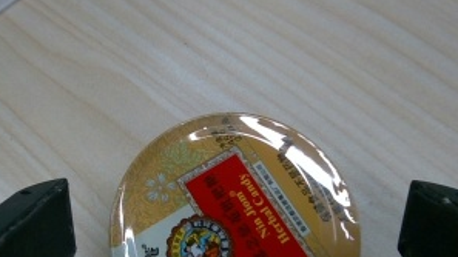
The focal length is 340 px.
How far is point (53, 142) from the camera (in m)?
0.12
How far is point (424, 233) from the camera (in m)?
0.08
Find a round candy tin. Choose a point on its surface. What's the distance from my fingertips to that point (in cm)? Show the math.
Where the fingertips would meet: at (231, 188), depth ≈ 11.2 cm
Round candy tin: at (235, 231), depth ≈ 9.7 cm
Ahead = object depth − fingertip depth = 9.7 − 11.2 = -1.5 cm
Right of the fingertips ≈ 0.0 cm
Down from the fingertips ≈ 1.2 cm
Straight-line distance = √(ahead² + right² + down²) = √((-1.5)² + 0.0² + 1.2²) = 1.9 cm
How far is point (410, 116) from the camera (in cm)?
13.5
